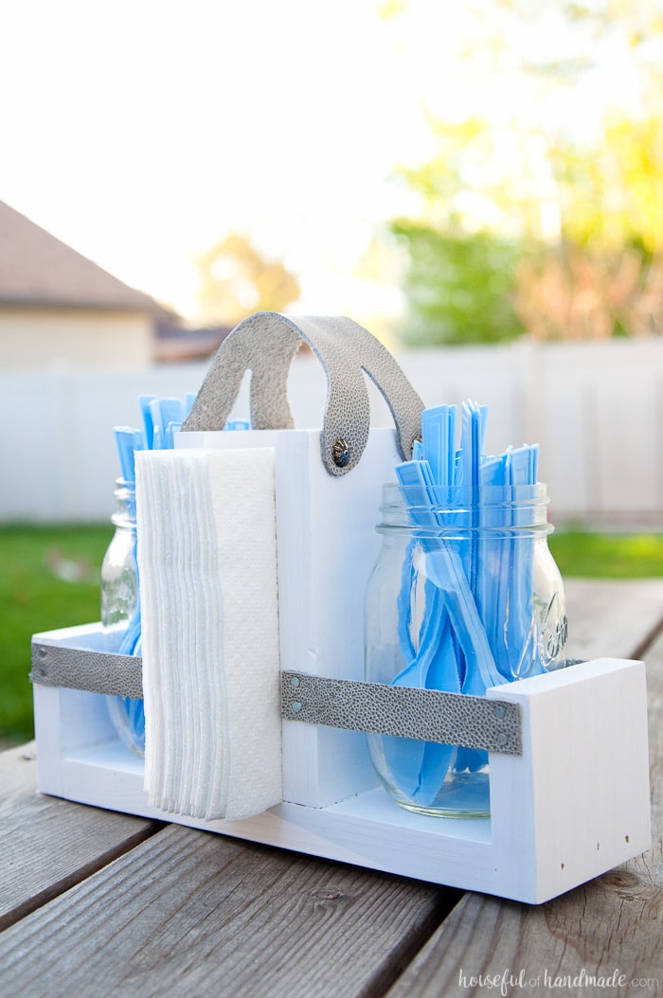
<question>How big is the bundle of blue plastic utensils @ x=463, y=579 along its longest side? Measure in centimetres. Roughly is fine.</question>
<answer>16 centimetres</answer>
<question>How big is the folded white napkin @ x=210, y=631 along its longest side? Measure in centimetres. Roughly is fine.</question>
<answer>15 centimetres</answer>
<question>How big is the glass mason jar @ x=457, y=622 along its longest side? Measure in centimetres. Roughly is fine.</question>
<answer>14 centimetres</answer>
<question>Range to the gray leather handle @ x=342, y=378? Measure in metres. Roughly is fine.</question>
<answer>0.69 metres</answer>
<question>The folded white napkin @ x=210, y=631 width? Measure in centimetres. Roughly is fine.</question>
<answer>6 centimetres</answer>
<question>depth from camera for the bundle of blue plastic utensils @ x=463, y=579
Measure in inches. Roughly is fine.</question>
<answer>25 inches</answer>
